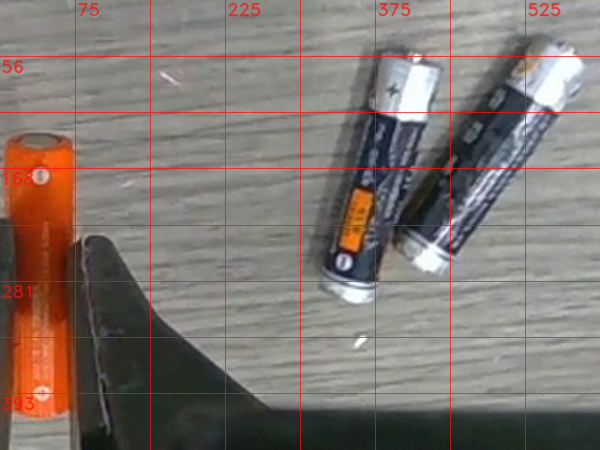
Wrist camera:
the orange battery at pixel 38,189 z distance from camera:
5.3 inches.
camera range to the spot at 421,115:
6.7 inches.
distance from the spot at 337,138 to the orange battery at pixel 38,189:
2.4 inches.
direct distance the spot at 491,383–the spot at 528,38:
2.5 inches.
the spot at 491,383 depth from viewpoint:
7.8 inches.
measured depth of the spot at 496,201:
7.0 inches.
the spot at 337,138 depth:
7.0 inches.
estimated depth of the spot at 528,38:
7.0 inches.
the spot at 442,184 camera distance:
7.0 inches.
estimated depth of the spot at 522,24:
7.0 inches.
